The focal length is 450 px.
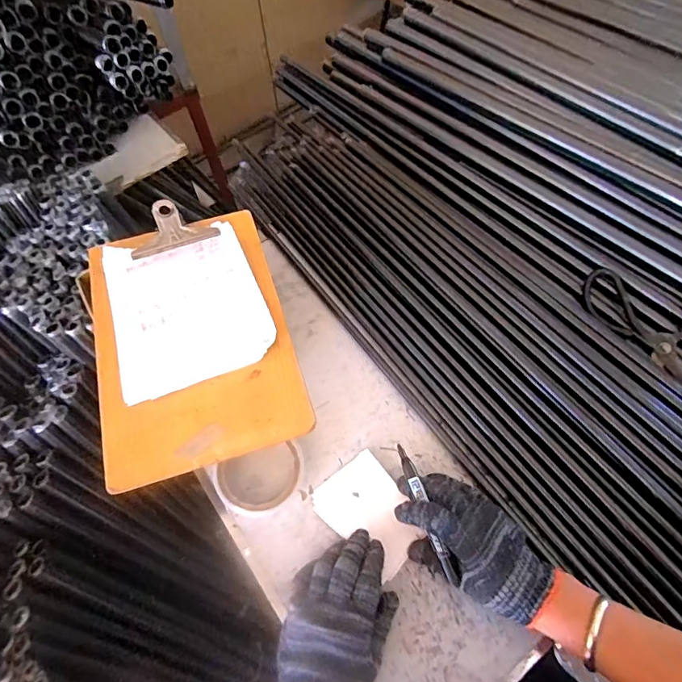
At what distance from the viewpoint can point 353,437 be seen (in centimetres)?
52.9

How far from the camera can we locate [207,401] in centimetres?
43.6

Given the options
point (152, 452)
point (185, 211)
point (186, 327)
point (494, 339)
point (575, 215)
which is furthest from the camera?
point (185, 211)

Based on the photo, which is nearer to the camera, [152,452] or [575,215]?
[152,452]

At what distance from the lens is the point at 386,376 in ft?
1.841

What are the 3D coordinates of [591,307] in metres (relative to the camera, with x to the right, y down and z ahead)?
(0.318, -0.043, 0.575)

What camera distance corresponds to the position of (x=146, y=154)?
0.767m

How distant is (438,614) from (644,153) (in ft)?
2.078

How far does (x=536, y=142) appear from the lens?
670 millimetres

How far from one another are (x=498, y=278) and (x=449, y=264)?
0.212 feet

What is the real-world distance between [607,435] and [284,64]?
0.776 meters

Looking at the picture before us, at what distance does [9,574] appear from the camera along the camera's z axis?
0.549 m

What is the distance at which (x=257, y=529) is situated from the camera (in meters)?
0.483

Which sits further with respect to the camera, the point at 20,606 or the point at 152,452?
the point at 20,606

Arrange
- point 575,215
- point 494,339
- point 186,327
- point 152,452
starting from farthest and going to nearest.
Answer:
point 575,215 > point 494,339 > point 186,327 > point 152,452

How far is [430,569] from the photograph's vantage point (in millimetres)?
459

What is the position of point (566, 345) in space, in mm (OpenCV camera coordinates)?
(263, 5, 526)

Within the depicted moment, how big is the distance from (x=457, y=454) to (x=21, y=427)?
56.3cm

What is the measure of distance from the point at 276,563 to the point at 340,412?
0.176 metres

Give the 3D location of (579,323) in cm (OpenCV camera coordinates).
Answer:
(29.1, -2.2, 55.1)

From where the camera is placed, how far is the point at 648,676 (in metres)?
0.347

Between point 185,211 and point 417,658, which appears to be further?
point 185,211

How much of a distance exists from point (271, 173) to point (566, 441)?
1.818ft
